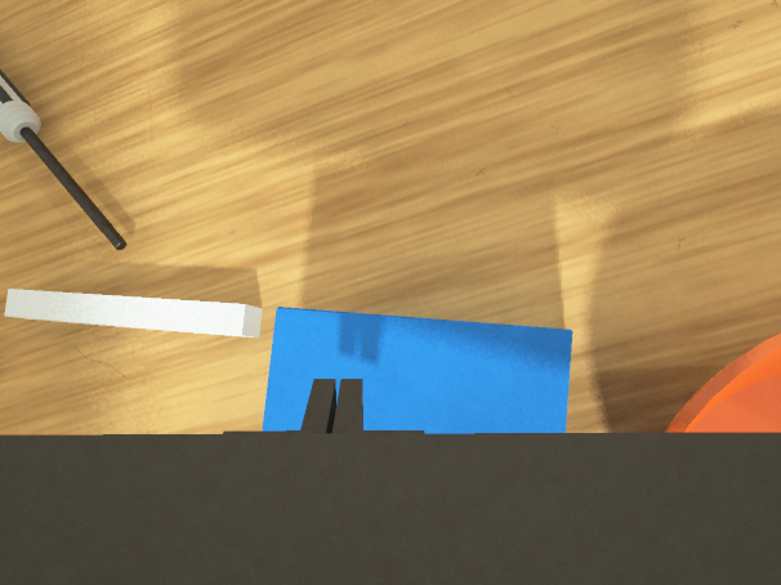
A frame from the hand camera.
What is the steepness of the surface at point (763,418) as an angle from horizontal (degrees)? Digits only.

0

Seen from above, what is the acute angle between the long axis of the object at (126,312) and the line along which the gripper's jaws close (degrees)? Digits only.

6

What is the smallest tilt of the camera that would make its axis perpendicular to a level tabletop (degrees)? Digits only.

16

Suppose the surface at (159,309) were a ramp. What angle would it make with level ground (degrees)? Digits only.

0

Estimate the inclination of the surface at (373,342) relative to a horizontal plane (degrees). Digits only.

0

